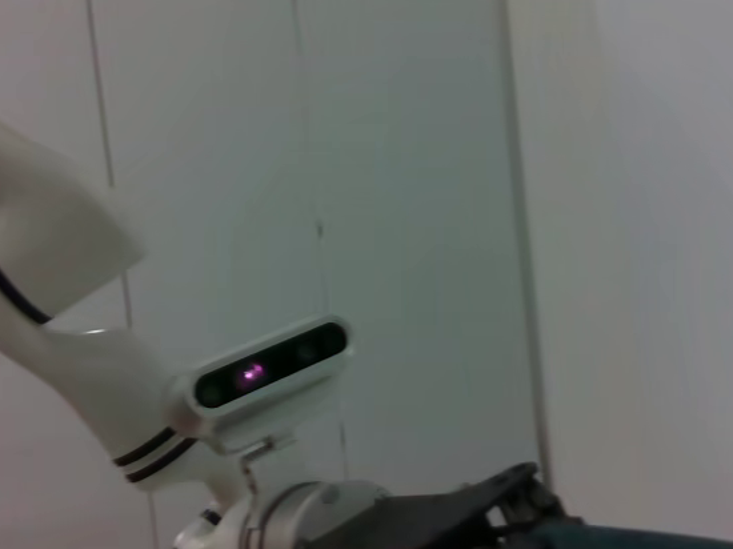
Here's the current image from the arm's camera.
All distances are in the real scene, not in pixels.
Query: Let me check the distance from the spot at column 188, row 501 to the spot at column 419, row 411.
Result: 1.4 feet
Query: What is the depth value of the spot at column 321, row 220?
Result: 4.6 feet
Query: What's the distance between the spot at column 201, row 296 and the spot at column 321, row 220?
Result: 0.8 feet
